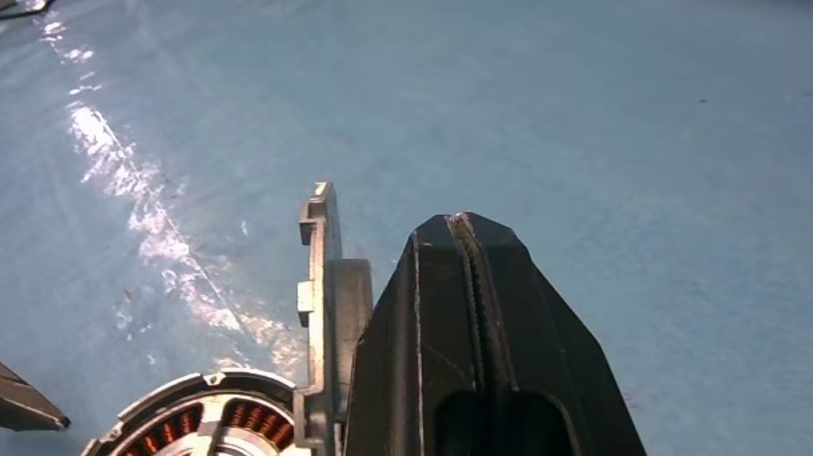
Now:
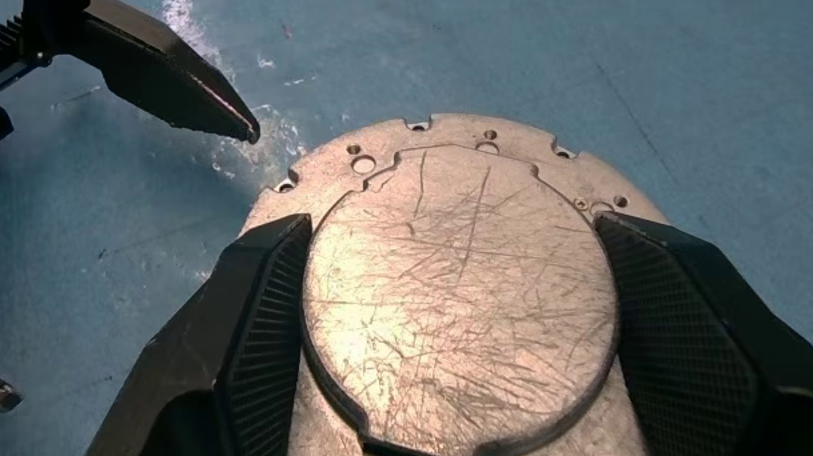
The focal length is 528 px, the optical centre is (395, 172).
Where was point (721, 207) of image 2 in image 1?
hidden
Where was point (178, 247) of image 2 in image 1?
out of view
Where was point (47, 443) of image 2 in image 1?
out of view
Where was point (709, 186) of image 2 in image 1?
hidden
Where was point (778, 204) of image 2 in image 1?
hidden
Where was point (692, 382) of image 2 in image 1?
on the gripper
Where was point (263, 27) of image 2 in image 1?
[110, 297]
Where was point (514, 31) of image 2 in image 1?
hidden
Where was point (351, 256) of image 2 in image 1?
out of view
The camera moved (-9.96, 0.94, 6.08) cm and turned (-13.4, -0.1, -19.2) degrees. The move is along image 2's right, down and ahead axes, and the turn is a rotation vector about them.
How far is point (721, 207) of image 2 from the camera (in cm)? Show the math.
Match in image 1: hidden, so can't triangulate
Estimated depth ≈ 17.2 cm
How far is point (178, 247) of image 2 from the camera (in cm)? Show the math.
Match in image 1: out of view, so can't triangulate
Estimated depth ≈ 15.8 cm
